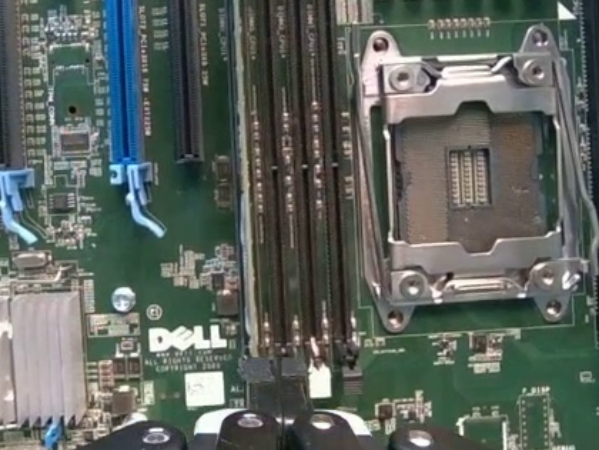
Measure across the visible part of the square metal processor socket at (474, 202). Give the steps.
Actual size ≈ 8.3 cm
Opposite edges: (464, 56), (481, 300)
Size in the image = √((481 - 464)² + (300 - 56)²) = 245 px
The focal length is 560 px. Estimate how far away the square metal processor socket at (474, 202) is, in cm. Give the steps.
Depth = focal length × actual size / size in the image = 560 × 8.3 / 245 = 19.0 cm
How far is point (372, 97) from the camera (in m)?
0.19
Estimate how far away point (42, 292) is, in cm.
19.2
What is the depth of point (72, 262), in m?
0.19
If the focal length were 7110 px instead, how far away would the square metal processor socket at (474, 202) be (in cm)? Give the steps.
Depth = focal length × actual size / size in the image = 7110 × 8.3 / 245 = 240.9 cm
